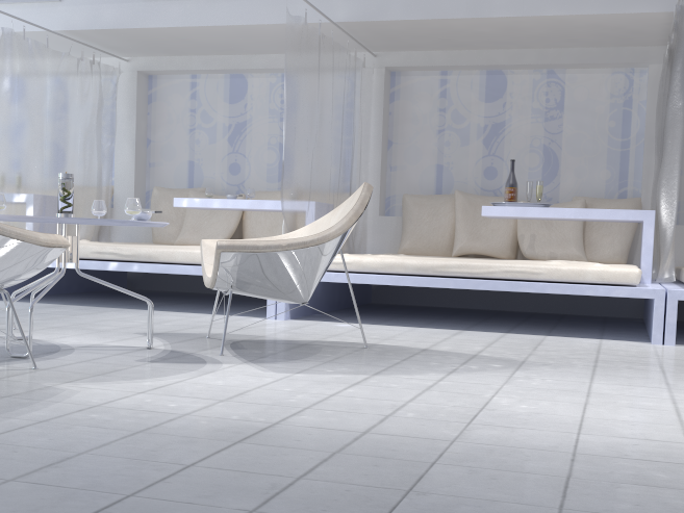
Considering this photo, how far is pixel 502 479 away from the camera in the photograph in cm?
191

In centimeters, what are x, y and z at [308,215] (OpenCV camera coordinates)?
(-22, -26, 606)

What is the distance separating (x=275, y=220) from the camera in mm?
7491

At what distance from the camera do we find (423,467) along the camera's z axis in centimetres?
199

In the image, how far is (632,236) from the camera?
676 centimetres

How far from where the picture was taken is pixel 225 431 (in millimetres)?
2291

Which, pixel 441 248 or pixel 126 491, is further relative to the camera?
pixel 441 248

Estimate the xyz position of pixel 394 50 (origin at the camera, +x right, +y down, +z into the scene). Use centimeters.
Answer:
(41, -162, 734)

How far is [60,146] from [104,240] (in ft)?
3.19

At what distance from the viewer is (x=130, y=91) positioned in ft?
26.5

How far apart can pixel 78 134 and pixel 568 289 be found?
4217 millimetres

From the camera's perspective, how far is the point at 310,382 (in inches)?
124

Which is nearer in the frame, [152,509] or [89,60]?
[152,509]

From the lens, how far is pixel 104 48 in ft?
25.4

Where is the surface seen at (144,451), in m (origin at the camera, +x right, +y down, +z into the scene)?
(-0.44, 0.44, 2.05)

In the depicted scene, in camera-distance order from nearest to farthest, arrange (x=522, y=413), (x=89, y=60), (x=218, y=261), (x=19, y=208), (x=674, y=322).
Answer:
(x=522, y=413)
(x=218, y=261)
(x=674, y=322)
(x=19, y=208)
(x=89, y=60)

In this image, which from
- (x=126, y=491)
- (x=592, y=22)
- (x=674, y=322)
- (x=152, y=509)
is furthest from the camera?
(x=592, y=22)

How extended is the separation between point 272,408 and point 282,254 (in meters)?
1.17

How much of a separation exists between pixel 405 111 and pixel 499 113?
76 cm

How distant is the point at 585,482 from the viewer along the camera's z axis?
1914 mm

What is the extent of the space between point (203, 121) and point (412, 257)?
311 cm

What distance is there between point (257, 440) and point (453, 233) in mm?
5060
